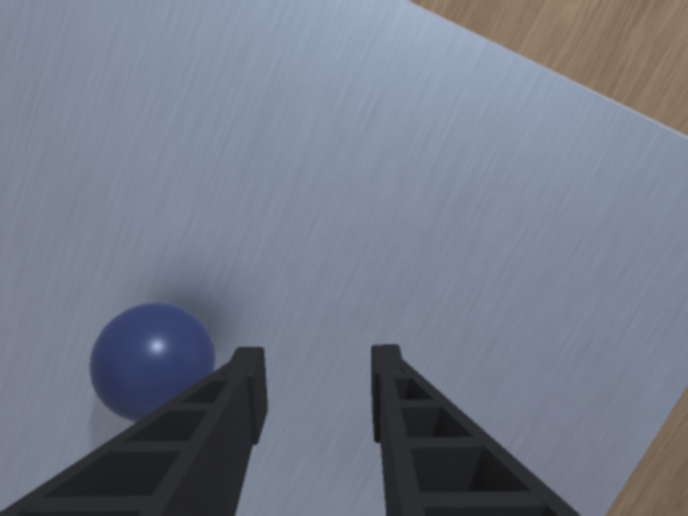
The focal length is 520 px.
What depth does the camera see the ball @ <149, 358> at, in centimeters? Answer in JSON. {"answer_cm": 26.2}
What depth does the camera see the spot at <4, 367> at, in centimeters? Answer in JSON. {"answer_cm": 33.1}
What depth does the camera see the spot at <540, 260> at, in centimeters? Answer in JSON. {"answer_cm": 31.3}
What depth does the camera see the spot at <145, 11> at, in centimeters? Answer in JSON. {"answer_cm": 28.5}
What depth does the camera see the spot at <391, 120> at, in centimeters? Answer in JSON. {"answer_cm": 29.6}
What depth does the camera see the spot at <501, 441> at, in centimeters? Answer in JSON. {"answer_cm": 33.9}
